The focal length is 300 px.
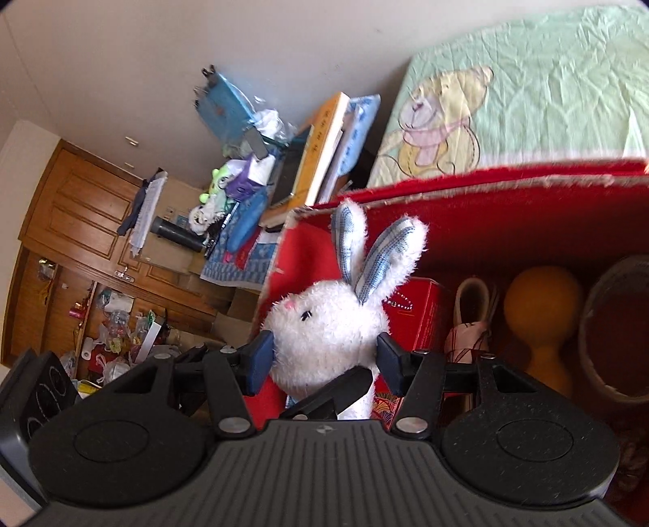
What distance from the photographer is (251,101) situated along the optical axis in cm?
74.1

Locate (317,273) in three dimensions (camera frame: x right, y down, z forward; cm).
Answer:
(-0.7, 0.9, 27.9)

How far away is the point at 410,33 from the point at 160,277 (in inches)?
97.04

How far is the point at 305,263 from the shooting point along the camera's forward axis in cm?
27.1

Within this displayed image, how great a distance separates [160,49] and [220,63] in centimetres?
20.6

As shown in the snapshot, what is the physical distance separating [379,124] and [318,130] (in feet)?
0.61

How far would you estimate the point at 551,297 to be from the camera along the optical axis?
0.14m

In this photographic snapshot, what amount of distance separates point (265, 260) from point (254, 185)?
280mm

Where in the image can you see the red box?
(507, 203)

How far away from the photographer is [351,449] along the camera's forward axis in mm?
50

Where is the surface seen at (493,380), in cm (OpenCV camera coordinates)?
(4.6, 3.2, 6.9)

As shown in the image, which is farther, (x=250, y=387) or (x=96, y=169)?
(x=96, y=169)

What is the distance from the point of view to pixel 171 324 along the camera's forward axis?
2.24 metres

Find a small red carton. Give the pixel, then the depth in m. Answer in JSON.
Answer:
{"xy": [422, 312], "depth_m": 0.210}

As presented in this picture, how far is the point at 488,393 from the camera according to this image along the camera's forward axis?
0.209ft

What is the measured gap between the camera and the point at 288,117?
788 millimetres

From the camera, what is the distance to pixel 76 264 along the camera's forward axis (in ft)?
6.00

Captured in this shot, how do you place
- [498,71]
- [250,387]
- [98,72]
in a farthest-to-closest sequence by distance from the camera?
[98,72], [498,71], [250,387]

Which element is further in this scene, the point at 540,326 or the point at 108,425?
the point at 540,326
